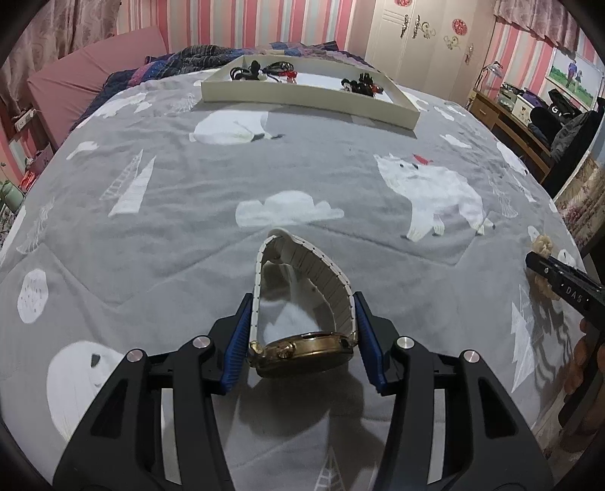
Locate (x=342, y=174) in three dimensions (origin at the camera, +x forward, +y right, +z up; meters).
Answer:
(0.211, 0.037, 0.062)

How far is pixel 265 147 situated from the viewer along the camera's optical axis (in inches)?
8.83

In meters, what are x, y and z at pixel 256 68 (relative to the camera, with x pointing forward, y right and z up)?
(0.312, -0.077, 0.294)

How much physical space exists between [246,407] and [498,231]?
0.30 m

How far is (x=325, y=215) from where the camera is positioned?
0.583 feet

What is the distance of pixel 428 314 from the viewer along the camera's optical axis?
138 millimetres

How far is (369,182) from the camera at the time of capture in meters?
0.21

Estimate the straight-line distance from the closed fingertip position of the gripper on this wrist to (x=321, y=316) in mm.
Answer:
15

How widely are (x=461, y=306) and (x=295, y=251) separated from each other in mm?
133

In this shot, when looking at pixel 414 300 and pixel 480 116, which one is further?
pixel 480 116

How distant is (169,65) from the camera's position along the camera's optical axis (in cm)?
110.9

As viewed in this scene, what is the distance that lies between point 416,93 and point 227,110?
1.620 ft

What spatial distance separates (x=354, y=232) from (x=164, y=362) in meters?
0.15

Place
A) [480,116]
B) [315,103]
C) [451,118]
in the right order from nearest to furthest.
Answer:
[315,103] → [451,118] → [480,116]

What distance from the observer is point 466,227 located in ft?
0.64

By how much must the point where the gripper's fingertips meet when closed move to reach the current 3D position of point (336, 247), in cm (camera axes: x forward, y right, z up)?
(3.2, 2.4, 3.0)

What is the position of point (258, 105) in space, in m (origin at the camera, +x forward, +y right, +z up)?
(0.288, -0.062, 0.191)

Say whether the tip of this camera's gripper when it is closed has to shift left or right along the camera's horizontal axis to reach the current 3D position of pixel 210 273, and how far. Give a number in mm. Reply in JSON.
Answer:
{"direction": "left", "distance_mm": 58}

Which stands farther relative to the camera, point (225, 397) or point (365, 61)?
point (365, 61)

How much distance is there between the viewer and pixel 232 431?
8.6cm

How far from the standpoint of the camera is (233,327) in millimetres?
86

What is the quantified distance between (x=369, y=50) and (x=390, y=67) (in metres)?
0.30

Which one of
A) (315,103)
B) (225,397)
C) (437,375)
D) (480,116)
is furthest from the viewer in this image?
(480,116)

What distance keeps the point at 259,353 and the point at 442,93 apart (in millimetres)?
3203

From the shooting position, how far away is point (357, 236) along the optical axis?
170 millimetres

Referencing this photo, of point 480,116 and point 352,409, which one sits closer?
point 352,409

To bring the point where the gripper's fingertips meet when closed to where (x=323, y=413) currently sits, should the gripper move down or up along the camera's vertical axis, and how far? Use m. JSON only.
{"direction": "down", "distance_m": 0.056}
